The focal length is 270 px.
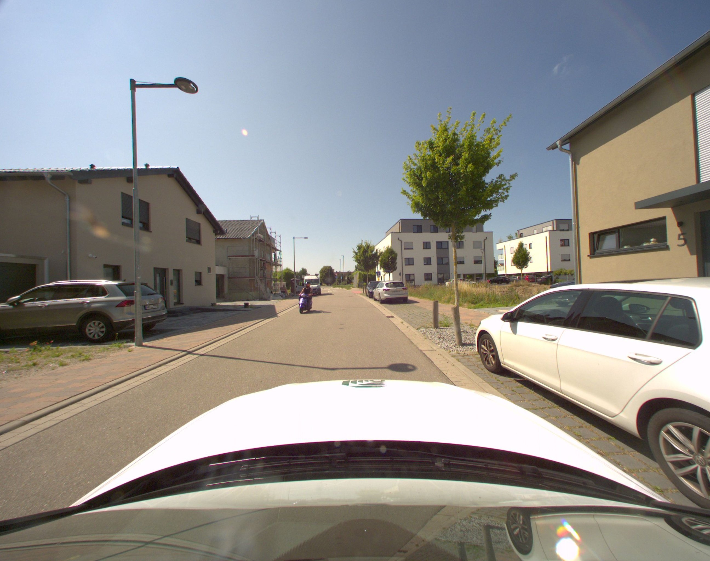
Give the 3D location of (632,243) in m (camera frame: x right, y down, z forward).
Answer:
(9.55, -1.23, 9.32)

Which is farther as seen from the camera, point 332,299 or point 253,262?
point 253,262

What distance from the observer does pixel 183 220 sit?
15.4m

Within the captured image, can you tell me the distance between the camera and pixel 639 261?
749 cm

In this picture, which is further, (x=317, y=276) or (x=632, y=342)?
(x=317, y=276)

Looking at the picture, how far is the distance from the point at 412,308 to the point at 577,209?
25.5ft

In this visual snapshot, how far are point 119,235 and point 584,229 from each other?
59.1 feet

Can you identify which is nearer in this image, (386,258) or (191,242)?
(191,242)

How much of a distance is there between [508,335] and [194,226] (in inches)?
722

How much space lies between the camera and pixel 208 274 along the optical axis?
710 inches

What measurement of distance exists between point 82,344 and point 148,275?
6731 millimetres

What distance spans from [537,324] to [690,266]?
6.64m

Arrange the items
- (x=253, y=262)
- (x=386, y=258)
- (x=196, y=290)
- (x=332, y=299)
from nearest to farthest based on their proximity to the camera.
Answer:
(x=196, y=290)
(x=332, y=299)
(x=253, y=262)
(x=386, y=258)

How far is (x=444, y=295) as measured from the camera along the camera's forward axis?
16779mm

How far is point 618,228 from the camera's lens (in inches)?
323

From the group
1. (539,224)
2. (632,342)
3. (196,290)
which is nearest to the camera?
(632,342)

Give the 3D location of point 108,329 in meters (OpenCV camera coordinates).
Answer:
(-6.62, 1.30, 6.99)

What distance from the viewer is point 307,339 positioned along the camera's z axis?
23.6ft

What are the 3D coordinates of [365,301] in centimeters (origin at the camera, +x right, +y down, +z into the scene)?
(41, 169, 1987)

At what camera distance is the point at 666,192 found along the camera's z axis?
6.77m

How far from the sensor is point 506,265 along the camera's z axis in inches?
2509

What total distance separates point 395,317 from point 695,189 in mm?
8620

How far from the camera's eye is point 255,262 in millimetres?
28255
